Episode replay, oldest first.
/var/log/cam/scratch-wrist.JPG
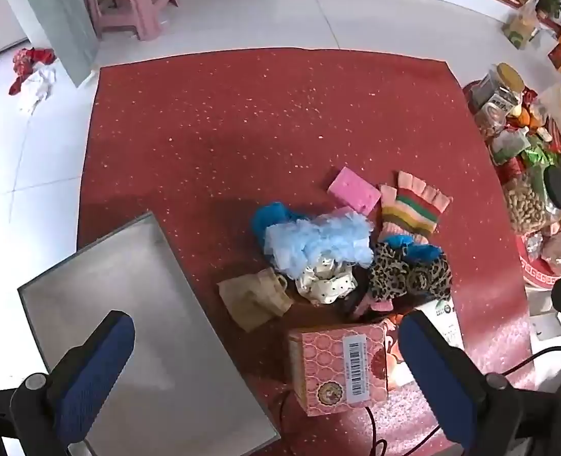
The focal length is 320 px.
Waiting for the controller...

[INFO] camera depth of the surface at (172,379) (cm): 27.6
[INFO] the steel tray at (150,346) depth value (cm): 28.2
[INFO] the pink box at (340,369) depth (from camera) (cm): 24.6
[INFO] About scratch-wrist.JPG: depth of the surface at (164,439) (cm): 25.9
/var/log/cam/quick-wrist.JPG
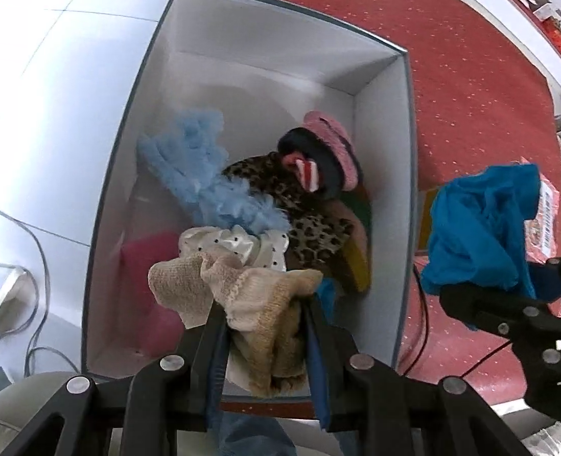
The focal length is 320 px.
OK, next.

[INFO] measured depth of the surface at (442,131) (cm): 35.7
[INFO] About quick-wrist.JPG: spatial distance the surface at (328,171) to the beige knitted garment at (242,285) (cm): 12.9
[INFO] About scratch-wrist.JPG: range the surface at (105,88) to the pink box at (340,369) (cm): 57.1
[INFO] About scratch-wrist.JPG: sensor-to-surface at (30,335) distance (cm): 78.2
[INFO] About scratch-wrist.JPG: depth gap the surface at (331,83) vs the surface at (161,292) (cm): 22.4
